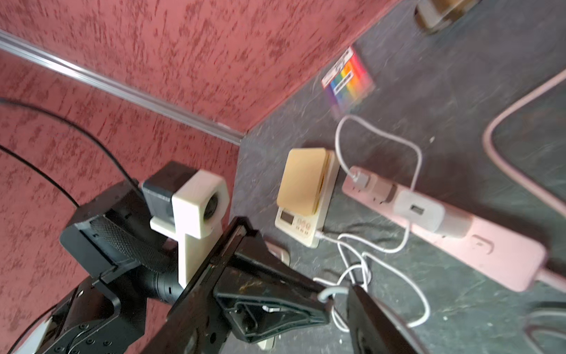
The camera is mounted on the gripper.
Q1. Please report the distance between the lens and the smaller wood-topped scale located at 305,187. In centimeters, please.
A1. The camera sees the smaller wood-topped scale located at 305,187 at a depth of 47.1 cm.

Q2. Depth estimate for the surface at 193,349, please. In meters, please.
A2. The range from the camera to the surface at 193,349 is 0.088 m.

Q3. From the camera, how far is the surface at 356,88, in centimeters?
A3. The surface at 356,88 sits 45.1 cm from the camera.

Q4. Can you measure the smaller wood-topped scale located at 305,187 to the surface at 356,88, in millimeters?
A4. The segment joining the smaller wood-topped scale located at 305,187 and the surface at 356,88 has a length of 203 mm.

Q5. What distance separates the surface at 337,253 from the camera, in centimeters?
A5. The z-distance from the camera to the surface at 337,253 is 41.0 cm.

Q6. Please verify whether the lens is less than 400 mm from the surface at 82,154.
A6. No.

